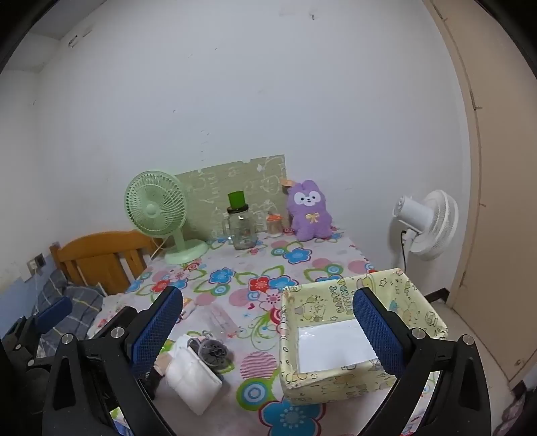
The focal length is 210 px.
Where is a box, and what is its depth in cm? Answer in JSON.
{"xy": [325, 302], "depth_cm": 29.6}
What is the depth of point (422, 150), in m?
0.695
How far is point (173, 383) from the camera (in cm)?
21.2
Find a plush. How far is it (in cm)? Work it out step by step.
Position in the image: (306, 203)
Edges: (291, 214), (325, 207)
Size in the image = sqrt((325 - 291)**2 + (214 - 207)**2) = 35 px
Real size ~ 11.8 cm
Distance = focal length * real size / size in the image = 210 * 11.8 / 35 = 70.8 cm
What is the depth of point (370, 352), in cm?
24.0
